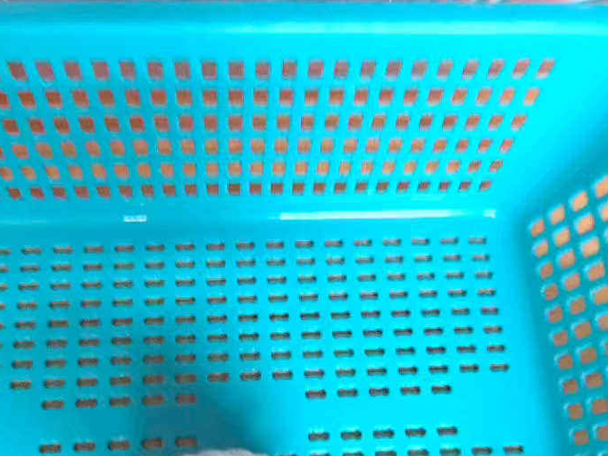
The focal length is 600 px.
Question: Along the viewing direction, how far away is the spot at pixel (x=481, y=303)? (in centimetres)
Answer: Around 30.8 centimetres.

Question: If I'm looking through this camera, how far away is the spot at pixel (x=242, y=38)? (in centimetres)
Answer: The depth is 22.9 centimetres.

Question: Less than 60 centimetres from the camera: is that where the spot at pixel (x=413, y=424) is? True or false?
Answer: true

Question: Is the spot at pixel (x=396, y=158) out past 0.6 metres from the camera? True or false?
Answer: false

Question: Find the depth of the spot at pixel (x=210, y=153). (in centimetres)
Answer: I'd estimate 27.2 centimetres.

